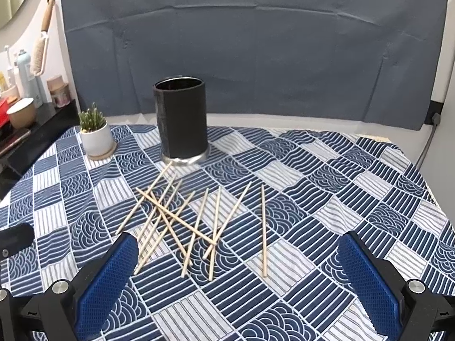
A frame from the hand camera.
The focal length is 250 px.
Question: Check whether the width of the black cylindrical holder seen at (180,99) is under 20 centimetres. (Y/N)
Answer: Y.

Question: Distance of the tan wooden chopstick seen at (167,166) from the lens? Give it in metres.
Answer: 0.506 metres.

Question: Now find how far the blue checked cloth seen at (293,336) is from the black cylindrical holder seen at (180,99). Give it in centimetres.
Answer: 41.9 centimetres.

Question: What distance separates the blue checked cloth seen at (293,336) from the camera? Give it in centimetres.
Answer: 23.8 centimetres.

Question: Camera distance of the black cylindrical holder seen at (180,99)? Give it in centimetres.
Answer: 44.3 centimetres.

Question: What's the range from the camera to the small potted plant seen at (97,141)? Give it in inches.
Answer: 19.7 inches.

